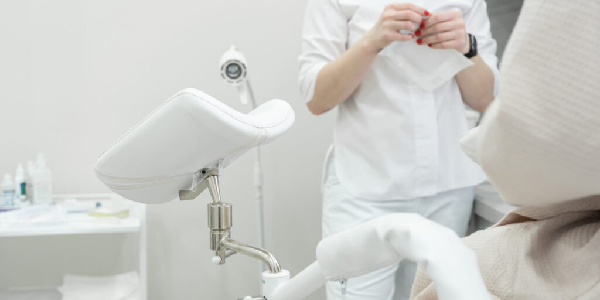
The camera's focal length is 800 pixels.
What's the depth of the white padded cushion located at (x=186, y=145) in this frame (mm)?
about 1518 mm
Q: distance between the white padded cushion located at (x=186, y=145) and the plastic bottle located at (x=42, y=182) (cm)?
about 174.4 cm
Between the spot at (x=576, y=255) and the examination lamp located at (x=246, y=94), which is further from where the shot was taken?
the examination lamp located at (x=246, y=94)
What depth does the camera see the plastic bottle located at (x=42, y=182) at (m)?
about 3.077 m
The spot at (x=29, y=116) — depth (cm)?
about 327.1 cm
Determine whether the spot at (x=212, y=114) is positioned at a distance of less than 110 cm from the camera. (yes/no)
no
